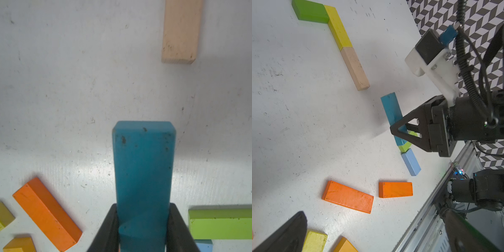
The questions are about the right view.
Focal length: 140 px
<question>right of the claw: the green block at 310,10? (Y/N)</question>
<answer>N</answer>
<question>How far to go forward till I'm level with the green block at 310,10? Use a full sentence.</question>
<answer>The approach depth from the fingertips to the green block at 310,10 is about 28.3 centimetres.</answer>
